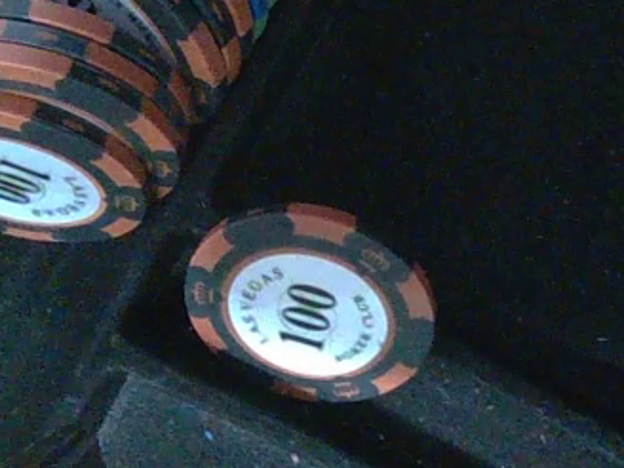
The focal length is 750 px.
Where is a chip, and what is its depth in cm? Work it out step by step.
Pixel: (292, 292)
Edges: (209, 234), (416, 370)
Size in the image = sqrt((416 - 209)^2 + (370 - 234)^2) = 248 px
Physical size ≈ 3.8 cm
Depth = focal length * physical size / size in the image = 750 * 3.8 / 248 = 11.5 cm
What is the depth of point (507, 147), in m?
0.128
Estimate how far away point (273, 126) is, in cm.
12.6
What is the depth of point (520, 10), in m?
0.127
